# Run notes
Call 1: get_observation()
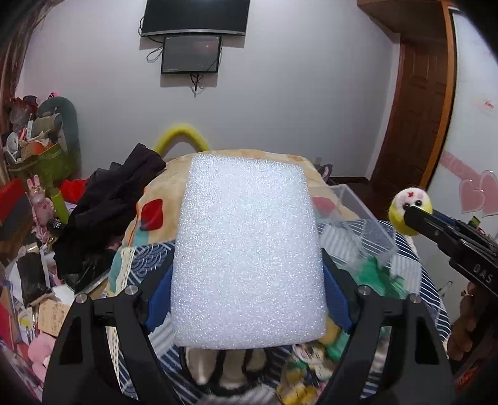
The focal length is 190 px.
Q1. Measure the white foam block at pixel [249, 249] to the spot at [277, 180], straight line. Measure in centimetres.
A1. 4.9

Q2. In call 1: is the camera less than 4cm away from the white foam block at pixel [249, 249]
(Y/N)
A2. N.

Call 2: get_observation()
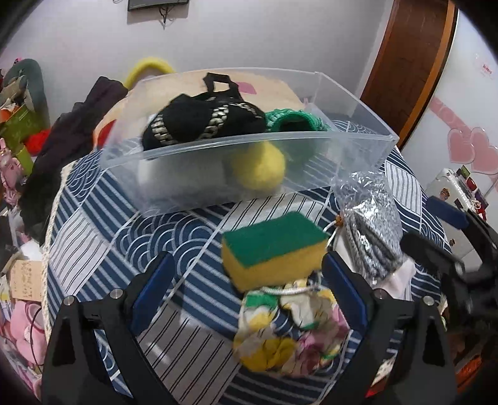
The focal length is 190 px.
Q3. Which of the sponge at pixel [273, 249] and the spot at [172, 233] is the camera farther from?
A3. spot at [172, 233]

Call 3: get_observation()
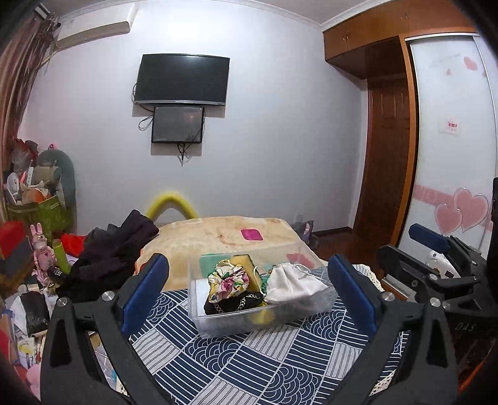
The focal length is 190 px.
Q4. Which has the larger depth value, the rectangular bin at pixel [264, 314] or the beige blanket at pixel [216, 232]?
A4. beige blanket

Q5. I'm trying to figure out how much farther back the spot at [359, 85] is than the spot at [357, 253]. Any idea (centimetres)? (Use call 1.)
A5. 113.8

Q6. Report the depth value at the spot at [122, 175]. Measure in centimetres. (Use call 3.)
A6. 131.0

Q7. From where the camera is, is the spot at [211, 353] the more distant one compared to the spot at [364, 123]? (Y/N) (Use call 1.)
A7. N.

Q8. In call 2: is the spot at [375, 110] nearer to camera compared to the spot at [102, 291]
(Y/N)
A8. N.

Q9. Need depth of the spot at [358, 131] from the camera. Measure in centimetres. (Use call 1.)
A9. 174.6

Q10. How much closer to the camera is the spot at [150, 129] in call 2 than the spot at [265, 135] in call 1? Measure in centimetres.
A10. 143.9

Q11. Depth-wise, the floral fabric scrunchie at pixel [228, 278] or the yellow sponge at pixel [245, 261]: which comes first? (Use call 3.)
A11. floral fabric scrunchie

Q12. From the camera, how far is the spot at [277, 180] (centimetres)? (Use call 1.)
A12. 12.1

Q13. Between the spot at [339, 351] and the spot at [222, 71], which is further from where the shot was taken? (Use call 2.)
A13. spot at [222, 71]

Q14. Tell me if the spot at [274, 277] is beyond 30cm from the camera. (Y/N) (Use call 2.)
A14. N.

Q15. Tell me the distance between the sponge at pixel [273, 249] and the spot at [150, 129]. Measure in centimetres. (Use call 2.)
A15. 10.7

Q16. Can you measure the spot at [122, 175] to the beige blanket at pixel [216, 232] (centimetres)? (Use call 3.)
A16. 106.7

